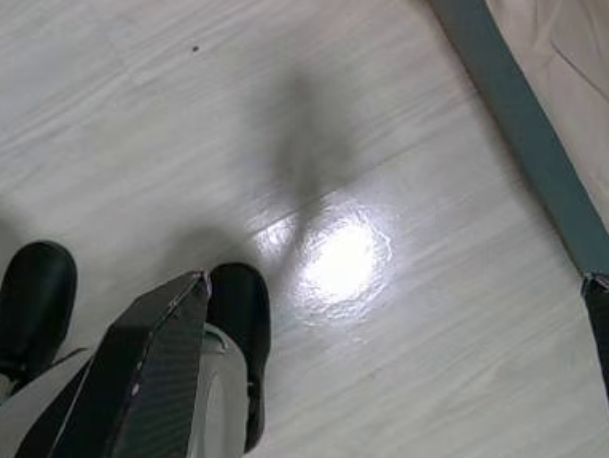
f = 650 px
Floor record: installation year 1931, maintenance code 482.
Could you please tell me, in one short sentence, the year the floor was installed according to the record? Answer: The floor was installed in 1931.
Depth reading at point <204, 104> (cm)? Answer: 63.8
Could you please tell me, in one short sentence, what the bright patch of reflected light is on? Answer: The bright patch of light is on the pale, glossy floor.
please estimate depth for point <182, 56>
Answer in cm. Answer: 63.1
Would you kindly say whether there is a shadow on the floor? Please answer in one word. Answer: Yes
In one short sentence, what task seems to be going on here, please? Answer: No clear task can be made out, as the camera is simply pointing down at the floor.
distance camera point <18, 114>
Answer in cm. Answer: 63.7
the depth at the floor at <364, 120> (cm)? Answer: 63.7
